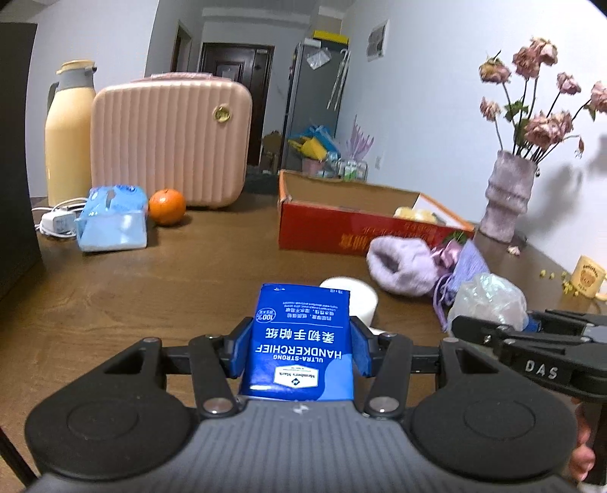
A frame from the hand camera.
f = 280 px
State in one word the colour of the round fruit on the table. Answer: Orange
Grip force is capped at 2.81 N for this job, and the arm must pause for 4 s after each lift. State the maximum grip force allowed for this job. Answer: 2.81 N
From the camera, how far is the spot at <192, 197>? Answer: 47.4 centimeters.
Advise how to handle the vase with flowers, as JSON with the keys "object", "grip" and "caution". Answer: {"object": "vase with flowers", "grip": "hold the vase body gently and keep it upright", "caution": "avoid knocking the flowers or tipping the vase"}
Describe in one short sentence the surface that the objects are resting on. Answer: The objects are resting on a brown wooden tabletop.
